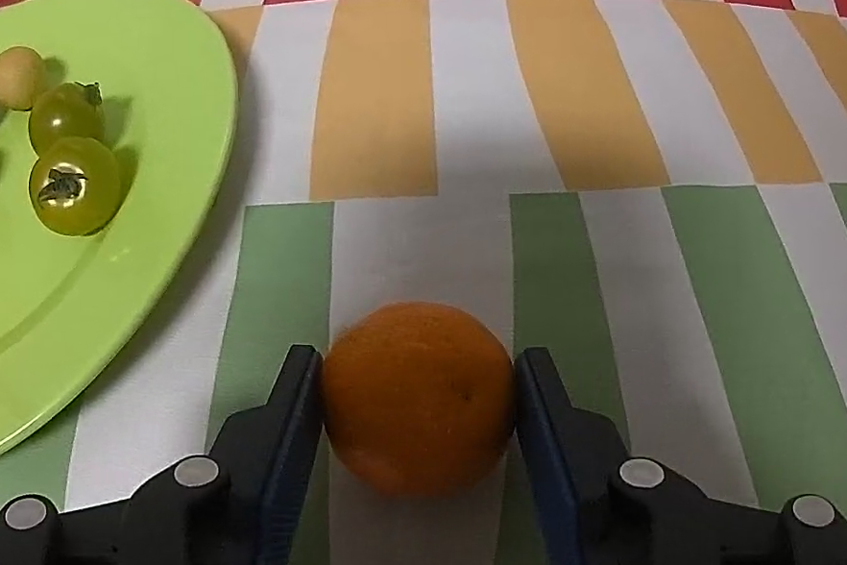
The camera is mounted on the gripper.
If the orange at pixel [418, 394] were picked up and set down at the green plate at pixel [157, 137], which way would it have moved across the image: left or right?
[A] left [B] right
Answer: A
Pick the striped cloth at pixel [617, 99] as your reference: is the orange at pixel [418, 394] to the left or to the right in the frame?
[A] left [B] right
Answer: A
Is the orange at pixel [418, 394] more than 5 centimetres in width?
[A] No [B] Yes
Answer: A
